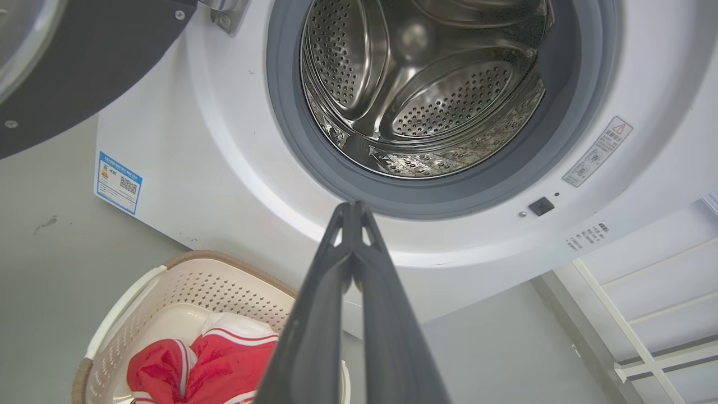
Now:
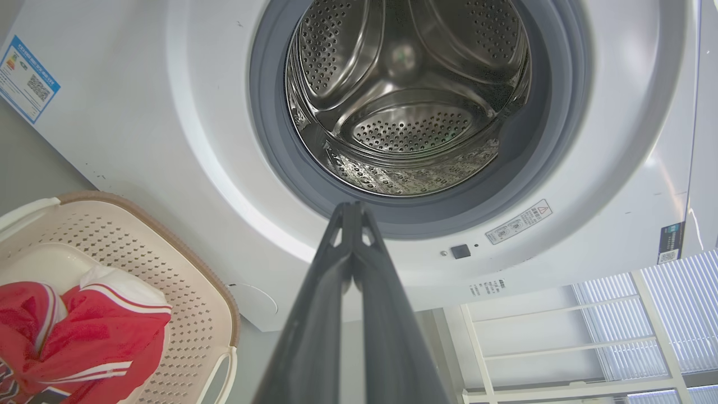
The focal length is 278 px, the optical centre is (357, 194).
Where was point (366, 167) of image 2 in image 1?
[416, 157]
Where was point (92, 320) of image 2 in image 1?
[217, 359]
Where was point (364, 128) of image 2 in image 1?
[402, 120]
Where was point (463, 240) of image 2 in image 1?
[540, 194]
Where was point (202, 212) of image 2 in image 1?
[278, 244]
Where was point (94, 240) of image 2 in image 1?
[203, 294]
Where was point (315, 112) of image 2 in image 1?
[351, 124]
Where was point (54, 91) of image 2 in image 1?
[139, 183]
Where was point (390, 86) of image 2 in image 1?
[413, 70]
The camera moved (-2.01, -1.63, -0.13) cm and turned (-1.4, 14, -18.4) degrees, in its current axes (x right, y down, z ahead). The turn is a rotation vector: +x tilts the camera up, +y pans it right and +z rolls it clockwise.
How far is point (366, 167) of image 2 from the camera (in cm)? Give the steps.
Match in image 1: (416, 157)
Lens distortion: small
Without the rotation = (416, 157) rotated by (1.4, -14, 18.4) degrees = (358, 161)
Shift in x = 358 - 366 = -8 px, too small to triangulate
Depth by eye ~ 74.5 cm
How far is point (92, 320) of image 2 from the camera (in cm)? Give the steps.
Match in image 1: (217, 359)
Lens distortion: too large to triangulate
Depth by eye ~ 30.4 cm
